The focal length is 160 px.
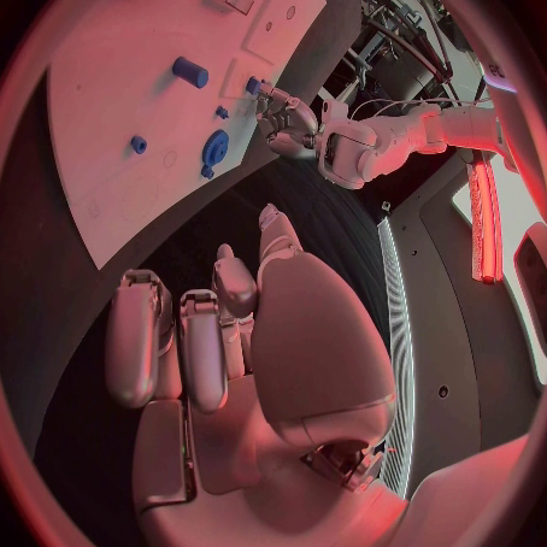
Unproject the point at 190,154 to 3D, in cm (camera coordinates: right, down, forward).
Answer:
(-13.5, -15.8, 22.0)

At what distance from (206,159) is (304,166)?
1.652 m

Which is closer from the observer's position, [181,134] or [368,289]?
[181,134]

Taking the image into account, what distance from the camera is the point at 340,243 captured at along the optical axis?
145.9 cm

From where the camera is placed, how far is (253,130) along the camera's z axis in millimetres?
353

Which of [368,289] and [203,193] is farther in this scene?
[368,289]

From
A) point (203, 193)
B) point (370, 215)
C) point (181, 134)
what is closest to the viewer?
point (181, 134)

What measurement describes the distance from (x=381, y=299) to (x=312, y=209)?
1225 millimetres

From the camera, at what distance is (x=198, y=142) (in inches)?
8.47

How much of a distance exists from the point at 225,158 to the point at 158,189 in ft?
0.600

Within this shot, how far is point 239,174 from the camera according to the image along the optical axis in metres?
0.505

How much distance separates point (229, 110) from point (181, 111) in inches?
4.10

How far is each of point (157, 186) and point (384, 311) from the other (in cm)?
214.9

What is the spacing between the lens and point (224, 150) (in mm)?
263

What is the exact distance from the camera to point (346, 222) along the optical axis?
176.1cm

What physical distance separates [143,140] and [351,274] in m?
1.530

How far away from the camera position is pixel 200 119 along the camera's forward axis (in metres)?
0.185

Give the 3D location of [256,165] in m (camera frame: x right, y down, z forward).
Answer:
(-0.068, -0.345, 0.593)

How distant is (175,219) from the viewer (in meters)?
0.304

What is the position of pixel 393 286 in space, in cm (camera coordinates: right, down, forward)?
(174.4, 13.9, 198.6)

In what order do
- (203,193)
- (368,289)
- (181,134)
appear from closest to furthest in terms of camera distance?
(181,134), (203,193), (368,289)

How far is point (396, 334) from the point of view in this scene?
5.063 ft
